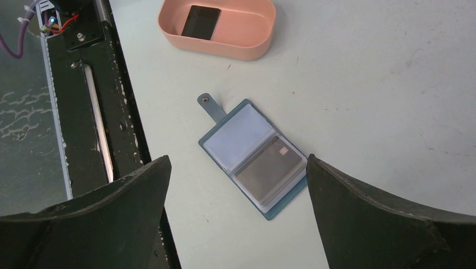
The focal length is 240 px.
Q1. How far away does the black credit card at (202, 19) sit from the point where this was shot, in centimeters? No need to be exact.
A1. 43 centimeters

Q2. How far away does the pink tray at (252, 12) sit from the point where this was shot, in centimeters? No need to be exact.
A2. 42 centimeters

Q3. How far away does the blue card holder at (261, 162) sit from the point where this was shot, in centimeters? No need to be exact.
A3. 35 centimeters

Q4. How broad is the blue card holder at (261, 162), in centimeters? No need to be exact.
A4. 10 centimeters

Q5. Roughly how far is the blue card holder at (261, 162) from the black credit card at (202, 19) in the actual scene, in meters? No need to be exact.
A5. 0.28 meters

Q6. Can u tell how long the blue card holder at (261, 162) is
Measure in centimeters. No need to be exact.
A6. 20 centimeters

